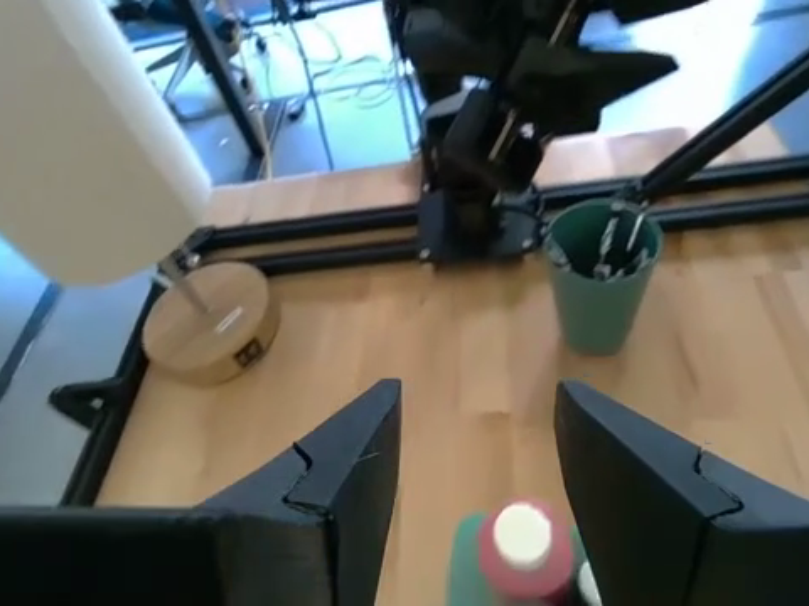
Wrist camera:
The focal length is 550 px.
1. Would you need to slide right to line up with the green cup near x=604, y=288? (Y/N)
Y
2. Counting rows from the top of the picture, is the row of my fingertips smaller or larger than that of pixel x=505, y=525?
smaller
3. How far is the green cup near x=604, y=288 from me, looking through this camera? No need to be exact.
~399 mm
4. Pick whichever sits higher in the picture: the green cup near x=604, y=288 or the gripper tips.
the green cup near x=604, y=288
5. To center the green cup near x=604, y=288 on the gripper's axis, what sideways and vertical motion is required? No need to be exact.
119 mm right, 67 mm down
